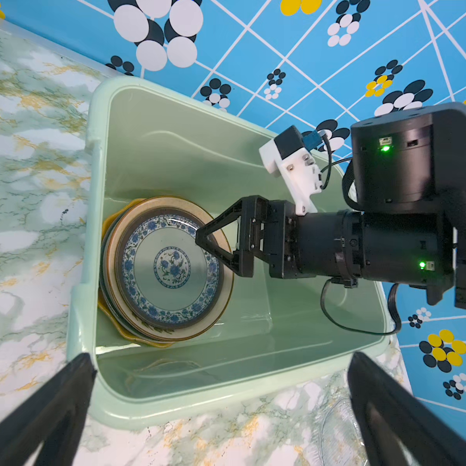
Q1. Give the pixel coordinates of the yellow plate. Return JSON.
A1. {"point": [121, 331]}

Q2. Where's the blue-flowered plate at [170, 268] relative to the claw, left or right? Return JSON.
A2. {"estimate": "left"}

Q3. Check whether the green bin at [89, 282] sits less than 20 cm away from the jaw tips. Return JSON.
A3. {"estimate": true}

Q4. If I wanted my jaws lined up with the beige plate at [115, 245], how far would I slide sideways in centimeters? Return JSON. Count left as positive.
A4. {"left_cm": 12.1}

